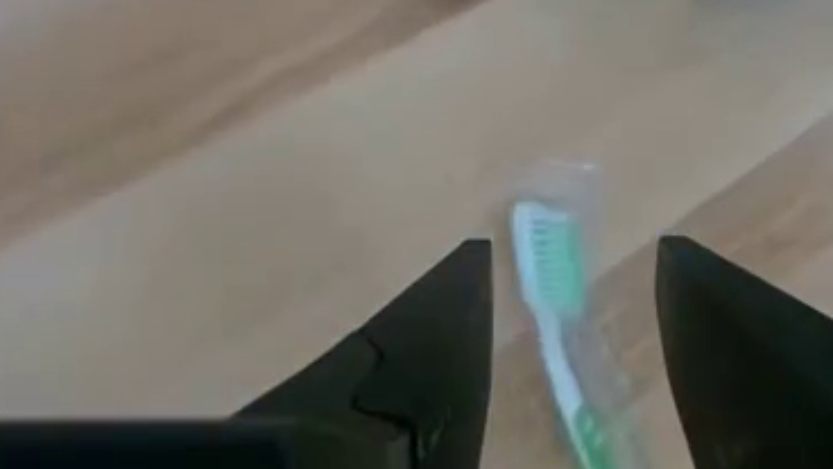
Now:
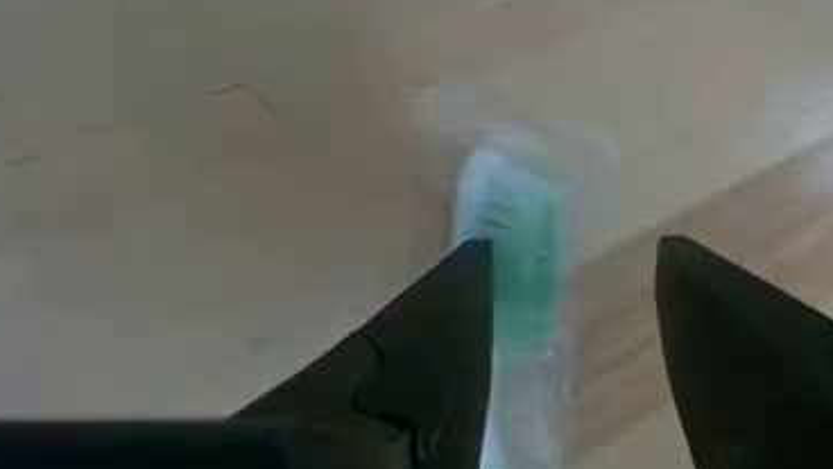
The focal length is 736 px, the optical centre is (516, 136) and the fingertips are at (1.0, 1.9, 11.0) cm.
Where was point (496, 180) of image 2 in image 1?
[534, 218]
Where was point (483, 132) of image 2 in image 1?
[522, 188]
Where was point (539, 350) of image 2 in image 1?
[593, 317]
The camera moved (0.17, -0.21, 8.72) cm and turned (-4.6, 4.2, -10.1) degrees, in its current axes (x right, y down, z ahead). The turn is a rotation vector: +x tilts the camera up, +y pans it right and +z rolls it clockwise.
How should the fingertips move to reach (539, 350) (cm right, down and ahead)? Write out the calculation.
Same point in image 1: (593, 317)
Lens distortion: small
Corrected for the turn = (593, 317) rotated by (4.6, -4.2, 10.1) degrees = (511, 261)
Shift in y = 261 − 350 = -89 px
Pixels from centre = 261 − 136 = 125 px
Depth = (focal length × move down − pixels from centre × move ahead) ÷ shift = (736 × (-0.21) − 125 × 8.72) ÷ (-89) = (-154.56 − 1090) ÷ (-89) = -1244.56 ÷ (-89) = 14.0 cm
Right of the camera = (x − centre x) × depth ÷ focal length = (539 − 516) × 14.0 ÷ 736 = 0.4 cm
Down from the camera = (y − centre y) × depth ÷ focal length = (350 − 136) × 14.0 ÷ 736 = 4.1 cm
Offset = (right, down, depth) − fingertips = (0.4, 4.1, 14.0) − (1.0, 1.9, 11.0) = (-0.6, 2.2, 3.0) cm
Would closing now pinch that exact spot? no
